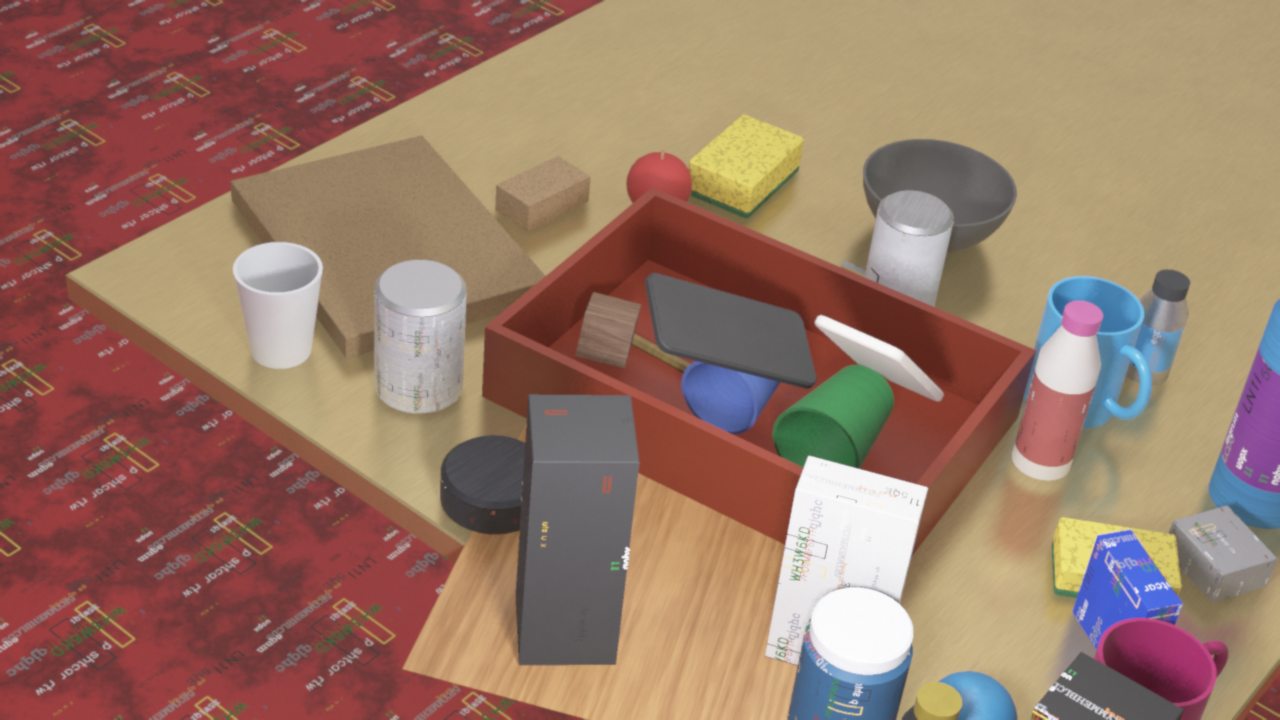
- Which lies at a shorter distance from the camera: the cup seen at (x=845, y=405) or the box seen at (x=575, y=528)?
- The box
- At what distance from the camera does pixel (x=834, y=714) appear?
- 1.33 m
- What distance separates pixel (x=826, y=630) from the camera?
- 1.31 m
- Find the distance between the can seen at (x=419, y=336) and the camera.
- 1.56 m
- Quick one: depth of pixel (x=507, y=132)?
- 1.96 m
- Please report how much more distance separates the camera from pixel (x=898, y=253) than from pixel (x=1130, y=570).
- 0.27 m
- Using depth, how far is the can seen at (x=419, y=336) from the box seen at (x=575, y=528)?
- 0.30 m
